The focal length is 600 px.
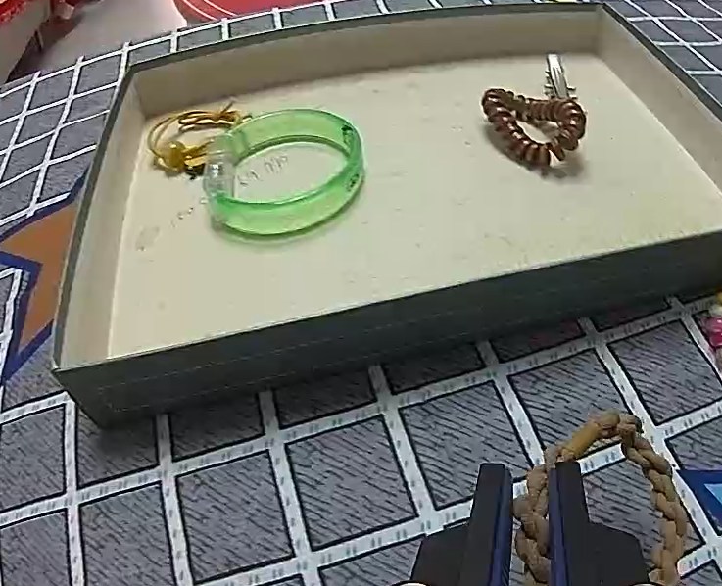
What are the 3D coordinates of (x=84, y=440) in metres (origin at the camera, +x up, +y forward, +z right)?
(-0.050, 0.203, -0.105)

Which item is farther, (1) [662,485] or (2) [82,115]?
(2) [82,115]

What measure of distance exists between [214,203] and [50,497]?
0.443 feet

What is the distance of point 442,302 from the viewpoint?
0.186 m

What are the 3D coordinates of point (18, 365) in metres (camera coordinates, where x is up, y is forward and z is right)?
(-0.027, 0.231, -0.151)

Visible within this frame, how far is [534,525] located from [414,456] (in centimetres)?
6.0

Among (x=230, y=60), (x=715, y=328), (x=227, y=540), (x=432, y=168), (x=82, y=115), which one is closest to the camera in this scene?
(x=227, y=540)

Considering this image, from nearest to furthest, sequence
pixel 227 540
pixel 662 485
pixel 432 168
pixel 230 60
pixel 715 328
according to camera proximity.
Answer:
pixel 662 485 → pixel 227 540 → pixel 715 328 → pixel 432 168 → pixel 230 60

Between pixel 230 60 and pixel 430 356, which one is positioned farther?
pixel 230 60

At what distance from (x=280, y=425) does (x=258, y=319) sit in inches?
1.76

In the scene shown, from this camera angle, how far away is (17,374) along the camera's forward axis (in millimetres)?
227

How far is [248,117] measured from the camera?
0.310 metres

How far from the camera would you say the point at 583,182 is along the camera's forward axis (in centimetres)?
25.9

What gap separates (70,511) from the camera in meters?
0.185

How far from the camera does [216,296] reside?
9.28 inches

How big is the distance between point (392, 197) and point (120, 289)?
125 millimetres

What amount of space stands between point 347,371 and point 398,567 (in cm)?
7.1

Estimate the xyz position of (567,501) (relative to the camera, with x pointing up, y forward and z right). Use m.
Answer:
(-0.037, 0.098, 0.036)

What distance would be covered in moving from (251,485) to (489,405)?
0.271 feet

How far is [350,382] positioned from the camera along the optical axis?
207 mm

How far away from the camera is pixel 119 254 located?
0.261 metres

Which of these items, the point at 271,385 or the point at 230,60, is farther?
the point at 230,60

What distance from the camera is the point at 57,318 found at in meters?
0.192
